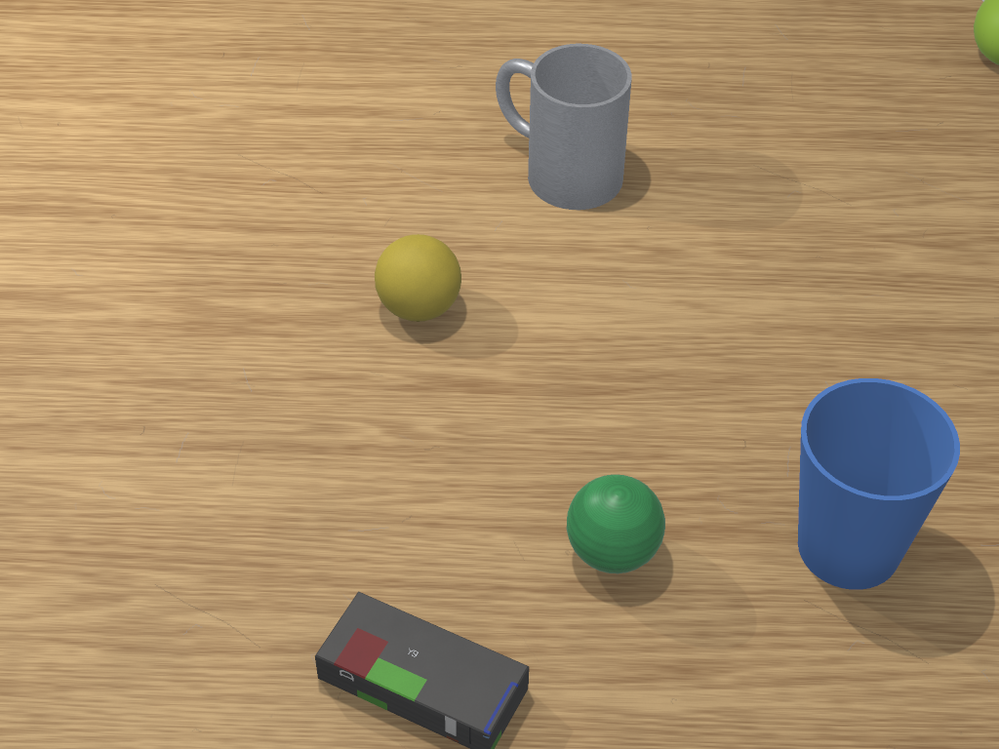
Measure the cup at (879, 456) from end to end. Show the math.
True size ≈ 12.0 cm
Edge pixels: (876, 585), (882, 379)
Size in pixels = √((882 - 876)² + (585 - 379)²) = 206 px
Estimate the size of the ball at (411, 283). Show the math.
True size ≈ 5.5 cm
Edge pixels: (387, 308), (448, 247)
Size in pixels = √((448 - 387)² + (308 - 247)²) = 86 px
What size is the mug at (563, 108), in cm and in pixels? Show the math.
True size ≈ 11.2 cm
Edge pixels: (563, 45), (563, 208)
Size in pixels = 208 - 45 = 163 px
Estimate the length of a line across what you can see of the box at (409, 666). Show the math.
True size ≈ 11.0 cm
Edge pixels: (331, 630), (513, 714)
Size in pixels = √((513 - 331)² + (714 - 630)²) = 200 px
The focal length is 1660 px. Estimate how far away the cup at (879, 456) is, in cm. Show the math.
Distance = focal length × true size / size in pixels = 1660 × 12.0 / 206 = 96.7 cm
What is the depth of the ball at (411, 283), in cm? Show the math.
Distance = focal length × true size / size in pixels = 1660 × 5.5 / 86 = 106.2 cm
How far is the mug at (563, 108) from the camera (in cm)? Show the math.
Distance = focal length × true size / size in pixels = 1660 × 11.2 / 163 = 114.1 cm
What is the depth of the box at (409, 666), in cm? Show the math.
Distance = focal length × true size / size in pixels = 1660 × 11.0 / 200 = 91.3 cm
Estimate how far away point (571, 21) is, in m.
1.311
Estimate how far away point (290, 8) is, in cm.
132.0
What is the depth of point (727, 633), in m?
0.940
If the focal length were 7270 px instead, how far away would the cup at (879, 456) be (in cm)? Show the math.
Distance = focal length × true size / size in pixels = 7270 × 12.0 / 206 = 423.5 cm
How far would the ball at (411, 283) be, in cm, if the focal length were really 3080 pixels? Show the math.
Distance = focal length × true size / size in pixels = 3080 × 5.5 / 86 = 197.0 cm
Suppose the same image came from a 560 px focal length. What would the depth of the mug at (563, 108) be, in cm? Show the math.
Distance = focal length × true size / size in pixels = 560 × 11.2 / 163 = 38.5 cm
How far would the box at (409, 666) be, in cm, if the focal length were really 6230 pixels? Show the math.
Distance = focal length × true size / size in pixels = 6230 × 11.0 / 200 = 342.6 cm
